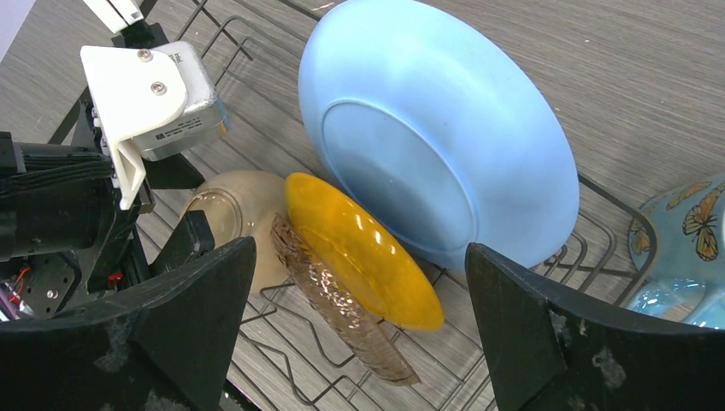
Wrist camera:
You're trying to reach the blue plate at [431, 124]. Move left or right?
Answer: right
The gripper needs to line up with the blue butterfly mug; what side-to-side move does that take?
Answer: right by 18.6 cm
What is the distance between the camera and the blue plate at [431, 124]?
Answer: 16.8 cm
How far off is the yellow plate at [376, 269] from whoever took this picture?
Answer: 21.3 cm
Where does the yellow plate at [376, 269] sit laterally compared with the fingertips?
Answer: right by 1.0 cm
